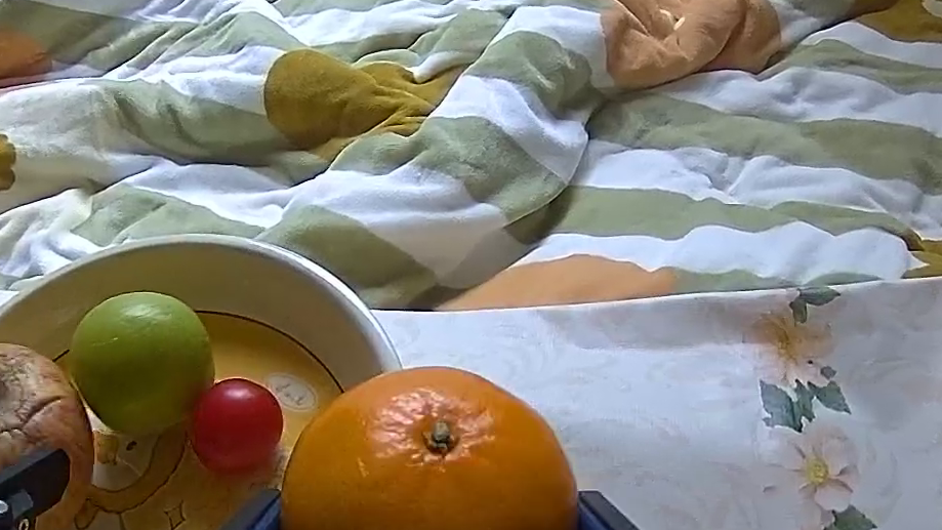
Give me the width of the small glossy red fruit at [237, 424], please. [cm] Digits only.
3.1
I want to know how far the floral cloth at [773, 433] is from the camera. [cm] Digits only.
24.9
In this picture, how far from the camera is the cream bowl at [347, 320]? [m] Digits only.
0.258
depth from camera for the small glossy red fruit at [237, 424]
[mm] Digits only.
242
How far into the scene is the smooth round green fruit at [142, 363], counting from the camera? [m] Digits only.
0.237
